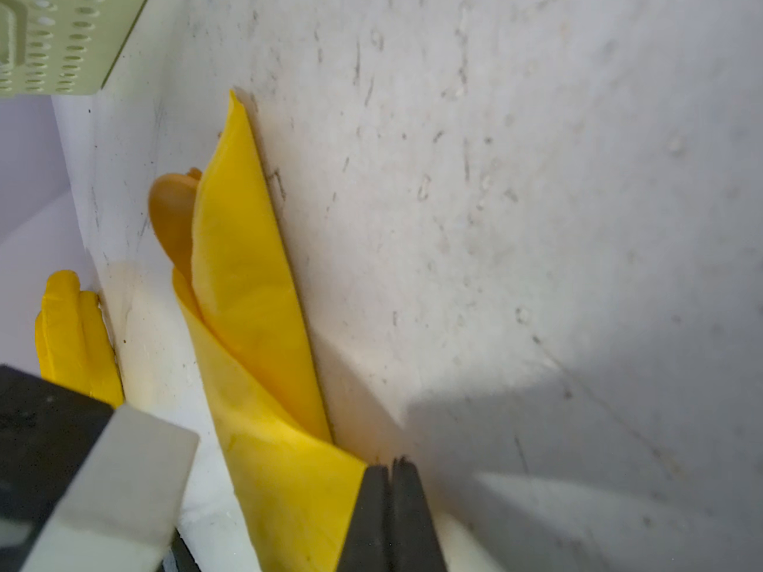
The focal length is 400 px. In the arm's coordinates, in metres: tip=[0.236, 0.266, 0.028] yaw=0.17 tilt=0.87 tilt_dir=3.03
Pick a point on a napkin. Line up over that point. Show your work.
Napkin: at (257, 313)
Where the gripper would land: (415, 459)
Error right in the image ≈ -0.050 m
Error up in the image ≈ 0.027 m
Image right, in the arm's axes = (cos(yaw), sin(yaw)) = (cos(0.17), sin(0.17)) = (0.986, 0.169)
Image up, in the arm's axes = (-sin(yaw), cos(yaw)) = (-0.169, 0.986)
Move = error right × image right + error up × image up = -0.050 × (0.986, 0.169) + 0.027 × (-0.169, 0.986) = (-0.054, 0.018) m
Target = tip + move = (0.236, 0.266) + (-0.054, 0.018) = (0.182, 0.284) m
Distance to move = √((-0.054)² + 0.018²) = 0.057 m
Already lined up (within 0.02 m)? 0.057 ≥ 0.02, so no
